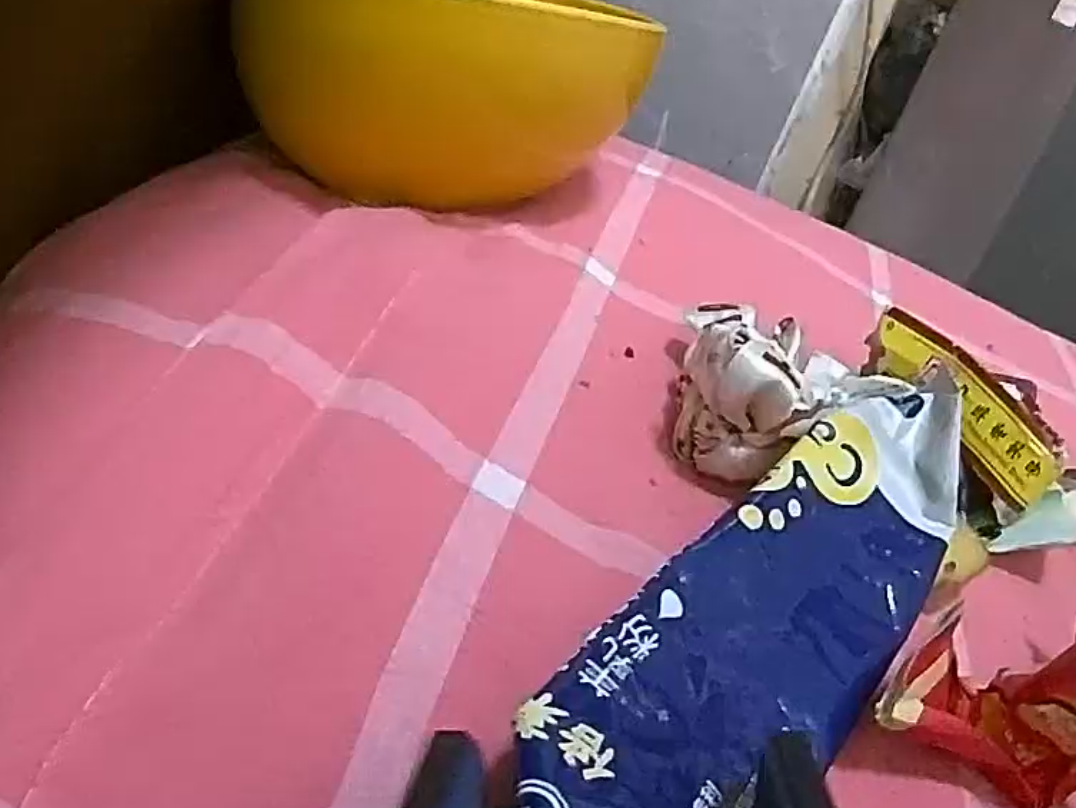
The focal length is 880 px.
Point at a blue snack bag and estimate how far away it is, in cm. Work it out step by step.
Position in the image: (785, 611)
Endpoints: (671, 561), (846, 737)
Size in pixels = sqrt((846 - 671)^2 + (737 - 561)^2) = 248 px
Real size: about 4.3 cm
Depth = focal length * real size / size in pixels = 880 * 4.3 / 248 = 15.3 cm
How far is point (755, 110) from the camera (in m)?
0.68
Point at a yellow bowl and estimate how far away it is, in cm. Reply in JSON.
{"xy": [403, 82], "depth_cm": 19.8}
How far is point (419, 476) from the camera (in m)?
0.16
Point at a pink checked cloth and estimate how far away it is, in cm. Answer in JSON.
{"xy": [276, 482], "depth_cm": 14.2}
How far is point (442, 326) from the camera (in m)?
0.19
